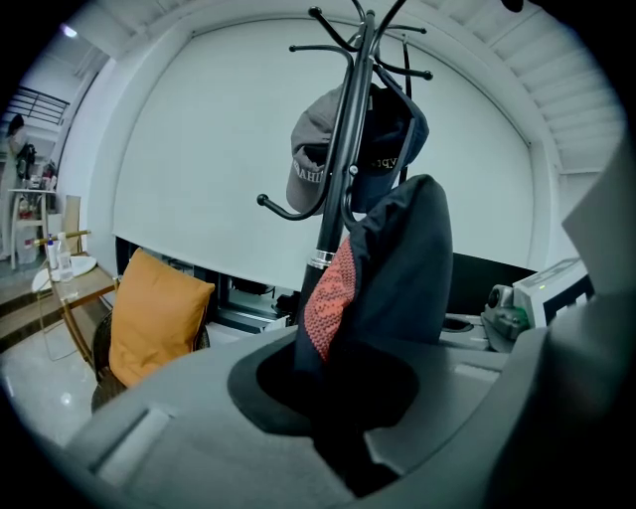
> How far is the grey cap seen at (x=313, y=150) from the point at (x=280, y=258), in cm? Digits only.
44.0
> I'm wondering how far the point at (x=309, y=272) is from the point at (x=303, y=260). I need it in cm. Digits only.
38.3
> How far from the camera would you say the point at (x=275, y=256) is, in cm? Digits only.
58.3
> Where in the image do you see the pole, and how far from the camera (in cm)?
(x=339, y=169), 17.8 centimetres
